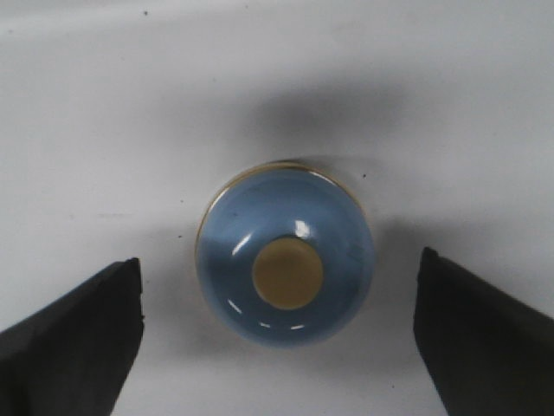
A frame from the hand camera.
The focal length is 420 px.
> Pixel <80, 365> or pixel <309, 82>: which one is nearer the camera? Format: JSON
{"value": "pixel <80, 365>"}
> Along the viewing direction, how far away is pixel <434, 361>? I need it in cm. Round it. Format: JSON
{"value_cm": 10}
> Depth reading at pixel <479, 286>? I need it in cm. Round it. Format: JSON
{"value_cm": 9}
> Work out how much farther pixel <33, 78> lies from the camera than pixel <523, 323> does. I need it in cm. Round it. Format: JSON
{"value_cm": 9}
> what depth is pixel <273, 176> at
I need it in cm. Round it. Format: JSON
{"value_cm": 13}
